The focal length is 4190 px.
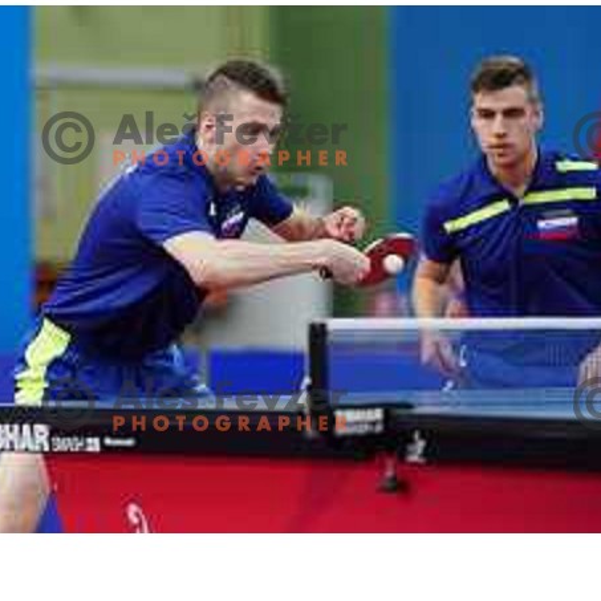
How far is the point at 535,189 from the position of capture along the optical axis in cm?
1173

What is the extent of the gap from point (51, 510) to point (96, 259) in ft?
2.34

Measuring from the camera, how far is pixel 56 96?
56.1ft

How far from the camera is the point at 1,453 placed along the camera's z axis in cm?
1002

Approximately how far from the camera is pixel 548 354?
32.8 feet

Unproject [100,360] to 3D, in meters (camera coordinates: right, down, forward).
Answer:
(-0.52, 0.15, 10.84)

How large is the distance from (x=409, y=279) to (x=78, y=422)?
8.48 feet

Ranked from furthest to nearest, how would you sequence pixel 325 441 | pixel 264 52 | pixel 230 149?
1. pixel 264 52
2. pixel 230 149
3. pixel 325 441

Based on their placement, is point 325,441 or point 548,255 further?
point 548,255

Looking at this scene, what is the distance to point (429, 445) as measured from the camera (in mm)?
8978

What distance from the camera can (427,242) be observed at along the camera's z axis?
12138 mm

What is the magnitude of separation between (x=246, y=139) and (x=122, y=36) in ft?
20.9

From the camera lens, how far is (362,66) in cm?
1557

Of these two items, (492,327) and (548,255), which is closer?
(492,327)

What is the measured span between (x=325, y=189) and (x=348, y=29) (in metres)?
1.34

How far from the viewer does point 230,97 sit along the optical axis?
1117cm

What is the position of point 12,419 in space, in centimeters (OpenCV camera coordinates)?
(-68, 28, 984)

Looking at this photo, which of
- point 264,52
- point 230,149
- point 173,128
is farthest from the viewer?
point 264,52

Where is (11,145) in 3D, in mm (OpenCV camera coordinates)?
(-989, -531, 14331)

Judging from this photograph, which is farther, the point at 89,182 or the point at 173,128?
the point at 89,182

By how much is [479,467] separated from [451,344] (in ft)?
4.50

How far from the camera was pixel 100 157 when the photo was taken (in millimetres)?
17517

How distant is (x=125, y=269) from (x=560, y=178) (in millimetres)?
1553
